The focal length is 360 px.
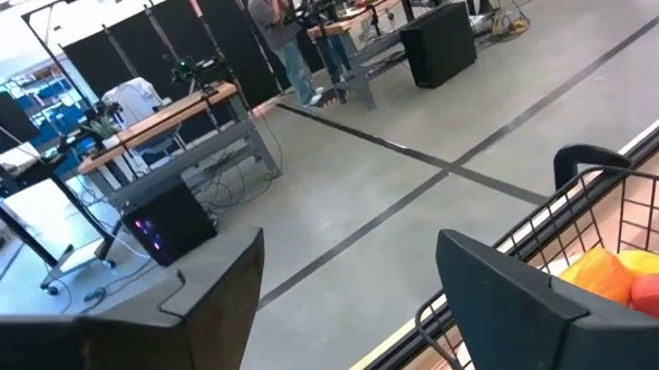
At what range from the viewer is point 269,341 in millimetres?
1681

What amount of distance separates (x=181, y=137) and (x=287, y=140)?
104.1 cm

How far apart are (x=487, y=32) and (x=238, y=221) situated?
3.31 meters

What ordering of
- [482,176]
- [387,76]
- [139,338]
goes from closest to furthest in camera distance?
[139,338], [482,176], [387,76]

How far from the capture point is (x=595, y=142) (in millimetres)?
1895

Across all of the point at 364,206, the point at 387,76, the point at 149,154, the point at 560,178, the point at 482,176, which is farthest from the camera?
the point at 387,76

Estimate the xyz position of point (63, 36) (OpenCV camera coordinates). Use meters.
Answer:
(-2.532, -1.414, 3.347)

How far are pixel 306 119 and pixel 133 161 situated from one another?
184.6cm

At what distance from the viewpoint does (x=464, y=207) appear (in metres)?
1.90

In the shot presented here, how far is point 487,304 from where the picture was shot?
0.266 feet

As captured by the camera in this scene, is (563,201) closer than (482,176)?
Yes

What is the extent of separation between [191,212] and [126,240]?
101.7 cm

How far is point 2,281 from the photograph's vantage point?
11.119 ft

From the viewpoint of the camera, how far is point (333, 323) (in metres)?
1.62

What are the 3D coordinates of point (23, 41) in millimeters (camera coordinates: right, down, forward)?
(-2755, -1292, 3174)

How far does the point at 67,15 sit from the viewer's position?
3.32 m

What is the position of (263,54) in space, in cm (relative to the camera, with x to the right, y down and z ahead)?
(-80.6, -160.0, 438.2)

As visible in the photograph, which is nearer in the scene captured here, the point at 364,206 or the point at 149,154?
the point at 364,206

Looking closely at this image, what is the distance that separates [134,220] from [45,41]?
2057 mm

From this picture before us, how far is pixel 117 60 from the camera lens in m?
3.64

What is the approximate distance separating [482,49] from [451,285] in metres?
4.16

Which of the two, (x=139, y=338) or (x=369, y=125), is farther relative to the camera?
(x=369, y=125)

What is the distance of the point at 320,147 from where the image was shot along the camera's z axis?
3.29m
